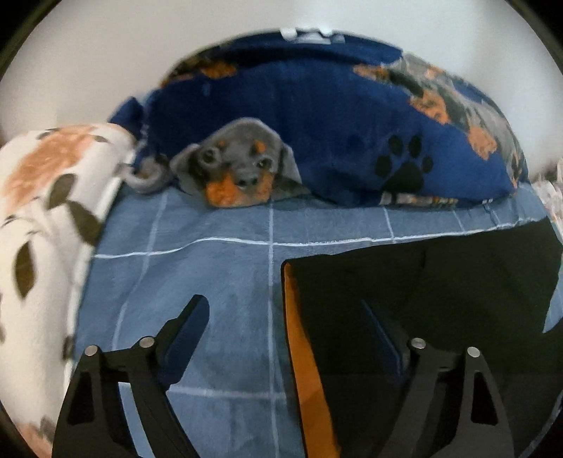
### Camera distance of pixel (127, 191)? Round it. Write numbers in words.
Twenty-one centimetres.

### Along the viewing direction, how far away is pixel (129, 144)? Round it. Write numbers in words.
Twenty-three centimetres.

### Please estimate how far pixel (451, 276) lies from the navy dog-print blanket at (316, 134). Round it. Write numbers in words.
Eighteen centimetres.

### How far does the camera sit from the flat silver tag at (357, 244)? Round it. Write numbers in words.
Not found.

